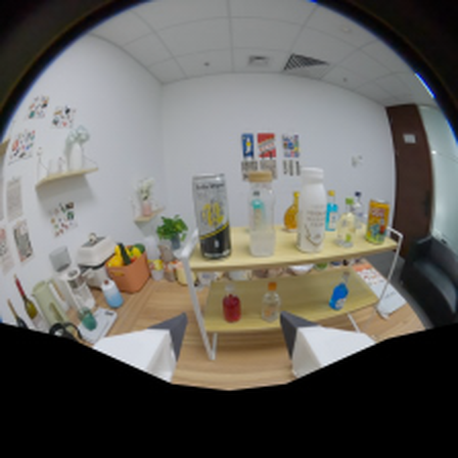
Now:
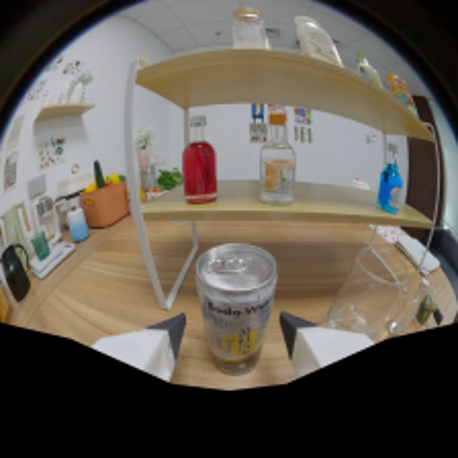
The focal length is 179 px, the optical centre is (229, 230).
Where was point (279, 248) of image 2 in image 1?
hidden
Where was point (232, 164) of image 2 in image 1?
[226, 202]
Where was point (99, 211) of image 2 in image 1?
[128, 281]
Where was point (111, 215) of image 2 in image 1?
[139, 283]
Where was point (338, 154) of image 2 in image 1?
[325, 182]
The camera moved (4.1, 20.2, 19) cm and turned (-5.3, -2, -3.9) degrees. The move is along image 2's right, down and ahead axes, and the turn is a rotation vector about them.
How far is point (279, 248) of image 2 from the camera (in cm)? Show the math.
Same point in image 1: hidden, so can't triangulate
Depth by eye ≈ 41.1 cm
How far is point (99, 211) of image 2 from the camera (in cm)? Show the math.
Same point in image 1: (128, 281)
Lens distortion: too large to triangulate
Depth by eye ≈ 52.2 cm
